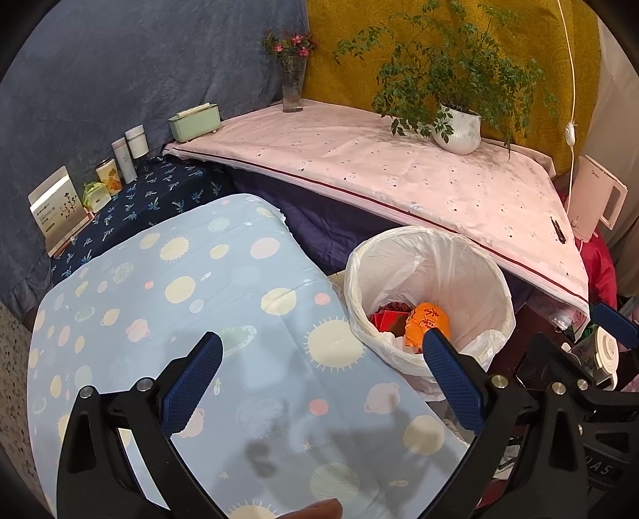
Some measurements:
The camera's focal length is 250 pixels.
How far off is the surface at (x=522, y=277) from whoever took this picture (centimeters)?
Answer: ~31.1 cm
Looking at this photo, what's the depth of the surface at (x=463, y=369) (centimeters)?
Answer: ~7.2 cm
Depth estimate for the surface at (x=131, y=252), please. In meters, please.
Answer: ~0.390 m
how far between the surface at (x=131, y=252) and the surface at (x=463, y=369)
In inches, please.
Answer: ~21.4 in
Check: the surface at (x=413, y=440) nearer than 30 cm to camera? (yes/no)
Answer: Yes
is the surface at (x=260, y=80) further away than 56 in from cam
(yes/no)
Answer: No
